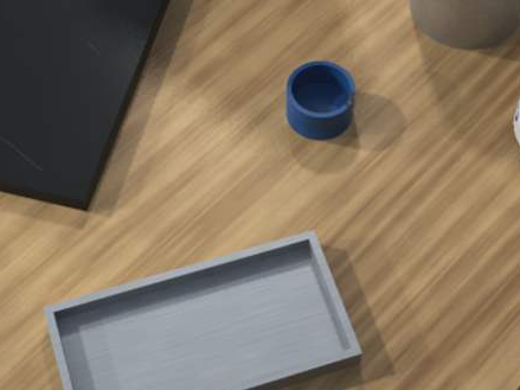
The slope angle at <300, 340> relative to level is 0°.
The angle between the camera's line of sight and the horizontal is 59°.
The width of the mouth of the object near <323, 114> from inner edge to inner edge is 2.8cm.
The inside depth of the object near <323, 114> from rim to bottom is 1.4cm.
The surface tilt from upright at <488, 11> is 3°.
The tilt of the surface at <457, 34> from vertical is 5°.
